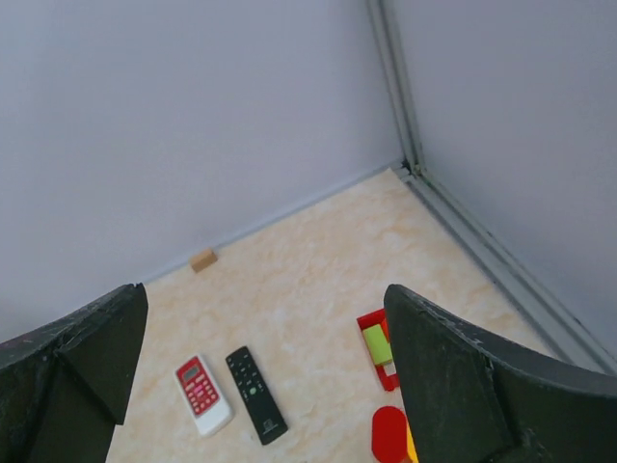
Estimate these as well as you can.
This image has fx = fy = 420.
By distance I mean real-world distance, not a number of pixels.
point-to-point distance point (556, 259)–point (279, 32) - 0.51 m
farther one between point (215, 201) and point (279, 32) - point (215, 201)
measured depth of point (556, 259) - 0.52 m
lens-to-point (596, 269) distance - 0.46 m
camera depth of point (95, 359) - 0.10 m
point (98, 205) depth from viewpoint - 0.75 m
